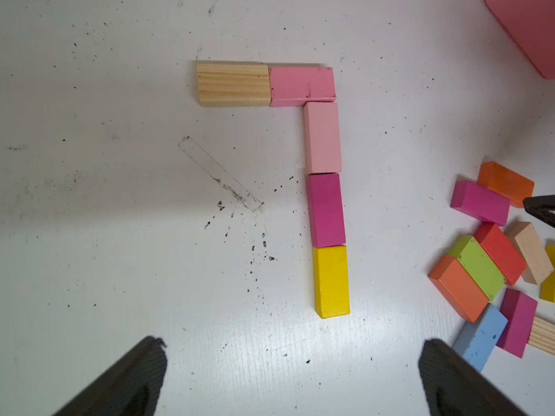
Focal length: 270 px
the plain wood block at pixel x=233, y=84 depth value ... 0.224 metres
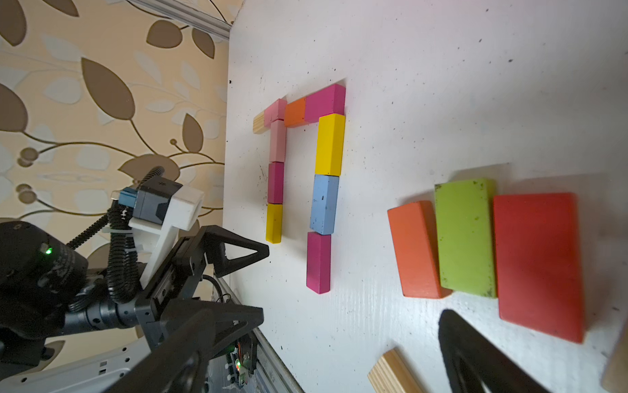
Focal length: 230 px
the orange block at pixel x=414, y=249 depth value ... 0.155 metres
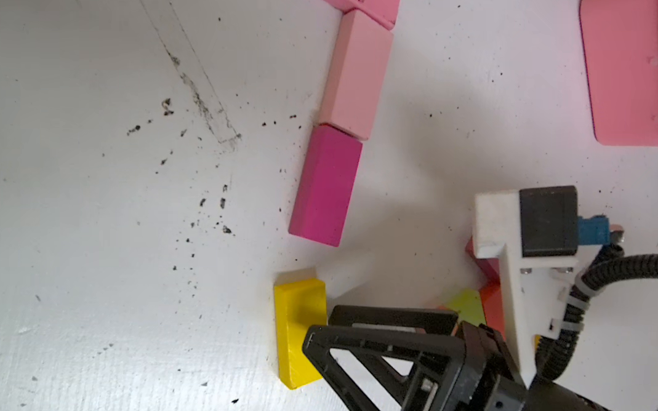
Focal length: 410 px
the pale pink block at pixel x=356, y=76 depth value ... 0.244 metres
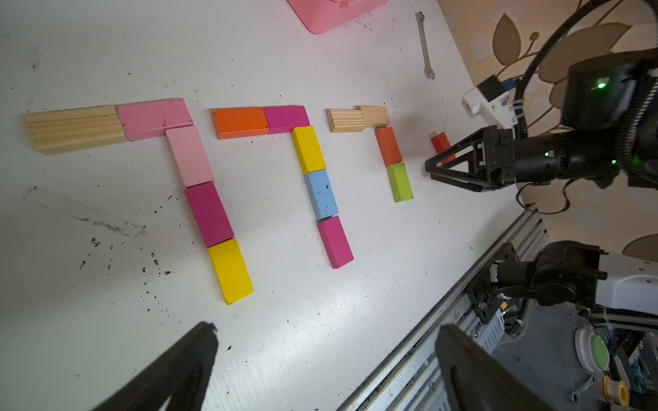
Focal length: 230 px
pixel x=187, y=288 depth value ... 0.228 metres
